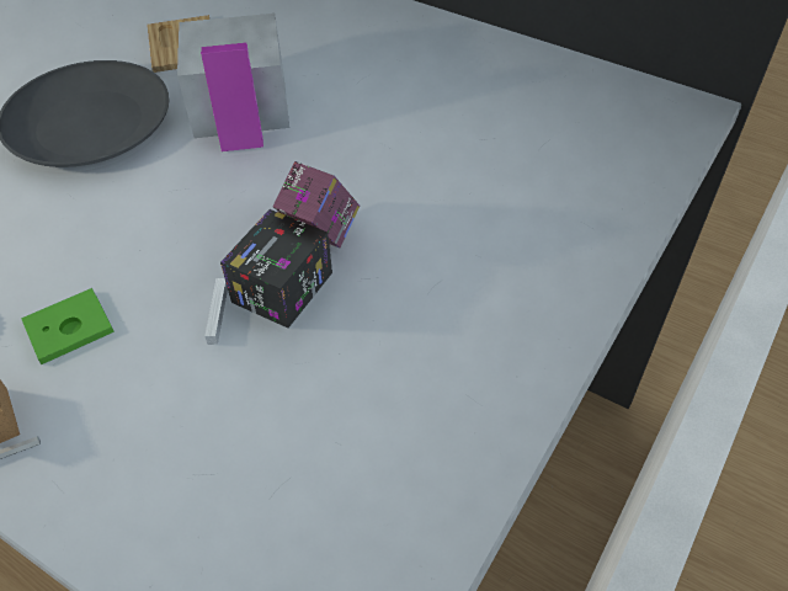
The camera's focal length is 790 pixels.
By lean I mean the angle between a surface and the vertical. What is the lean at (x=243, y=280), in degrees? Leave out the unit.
1

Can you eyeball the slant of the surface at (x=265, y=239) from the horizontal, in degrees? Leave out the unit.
0

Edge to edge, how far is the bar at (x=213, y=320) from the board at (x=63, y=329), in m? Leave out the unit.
0.089

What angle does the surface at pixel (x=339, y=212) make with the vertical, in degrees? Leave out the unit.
0

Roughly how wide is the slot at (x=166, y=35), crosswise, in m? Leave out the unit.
0.019

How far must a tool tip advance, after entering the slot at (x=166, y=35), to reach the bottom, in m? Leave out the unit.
0.006

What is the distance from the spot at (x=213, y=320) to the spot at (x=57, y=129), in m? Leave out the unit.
0.371

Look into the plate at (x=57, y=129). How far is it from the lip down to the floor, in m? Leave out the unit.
0.020

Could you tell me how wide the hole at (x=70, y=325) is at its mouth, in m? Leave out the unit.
0.020

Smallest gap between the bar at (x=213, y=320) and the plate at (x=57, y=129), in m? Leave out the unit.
0.220

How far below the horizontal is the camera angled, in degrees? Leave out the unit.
50

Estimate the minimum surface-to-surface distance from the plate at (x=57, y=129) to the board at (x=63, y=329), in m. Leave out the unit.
0.173

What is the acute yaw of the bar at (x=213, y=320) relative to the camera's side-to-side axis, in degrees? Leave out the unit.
90

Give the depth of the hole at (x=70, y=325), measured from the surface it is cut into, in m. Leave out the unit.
0.007

